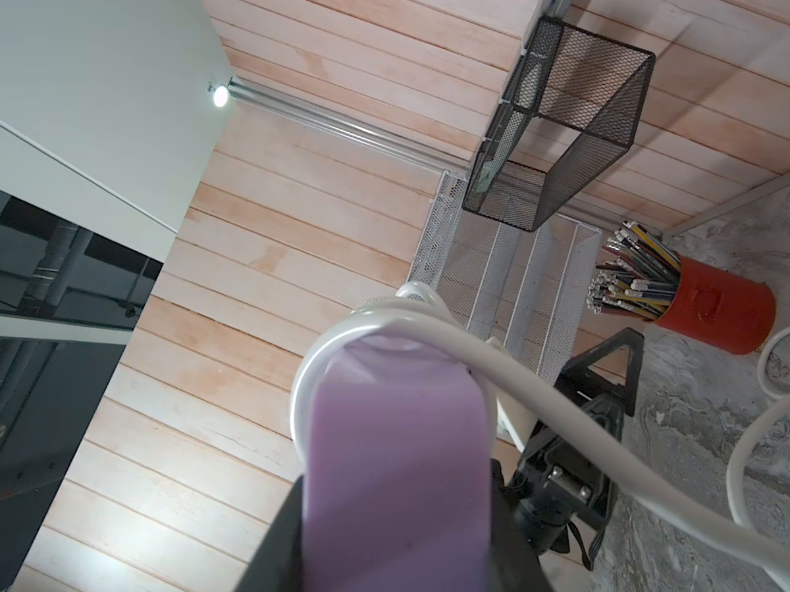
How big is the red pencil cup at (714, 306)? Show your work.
Real span ≈ 11.4 cm
Opposite edges: (676, 293), (771, 327)
Span in the image = √((771 - 676)² + (327 - 293)²) = 101 px
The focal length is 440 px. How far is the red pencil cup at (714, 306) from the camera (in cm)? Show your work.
Depth = focal length · real span / span in the image = 440 · 11.4 / 101 = 49.7 cm
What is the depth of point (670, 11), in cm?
47.1
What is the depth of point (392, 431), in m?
0.08
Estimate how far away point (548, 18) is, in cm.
47.0
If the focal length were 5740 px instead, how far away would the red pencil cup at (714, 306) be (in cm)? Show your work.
Depth = focal length · real span / span in the image = 5740 · 11.4 / 101 = 647.9 cm
